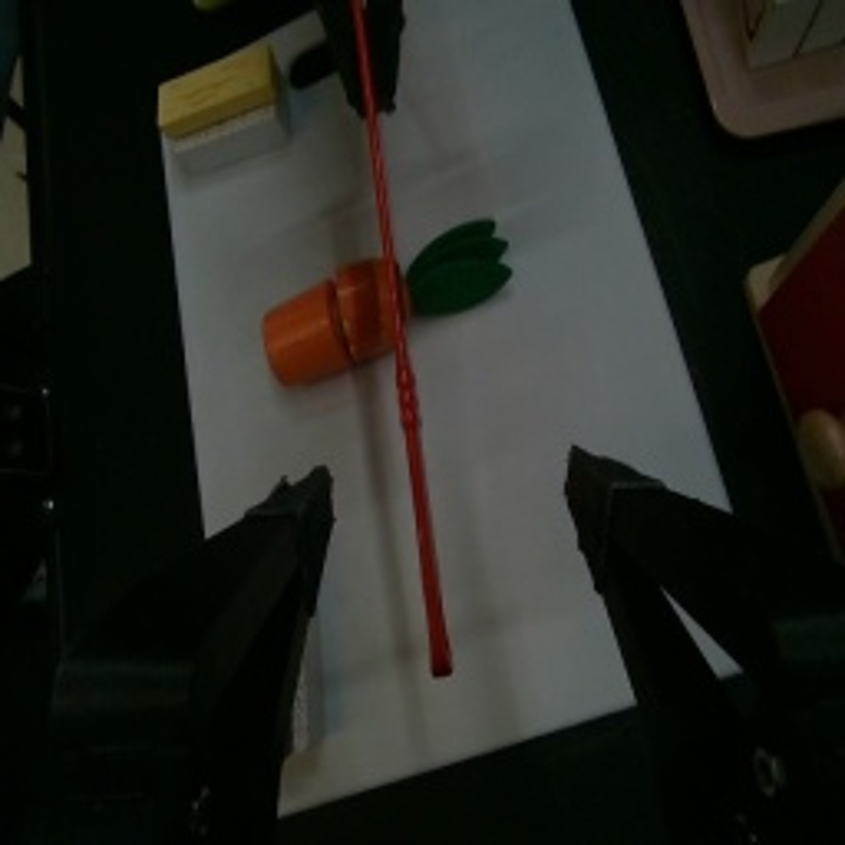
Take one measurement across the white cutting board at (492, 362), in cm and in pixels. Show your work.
Real size ≈ 26.4 cm
Opposite edges: (201, 451), (665, 310)
Size in the image = sqrt((665 - 201)^2 + (451 - 310)^2) = 485 px
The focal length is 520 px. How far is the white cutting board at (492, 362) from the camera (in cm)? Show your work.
Distance from the camera = focal length * real size / size in the image = 520 * 26.4 / 485 = 28.3 cm
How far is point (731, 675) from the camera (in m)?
0.231
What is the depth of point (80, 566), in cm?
30.4
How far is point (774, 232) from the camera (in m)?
0.267
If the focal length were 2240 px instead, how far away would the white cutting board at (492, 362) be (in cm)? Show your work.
Distance from the camera = focal length * real size / size in the image = 2240 * 26.4 / 485 = 121.9 cm
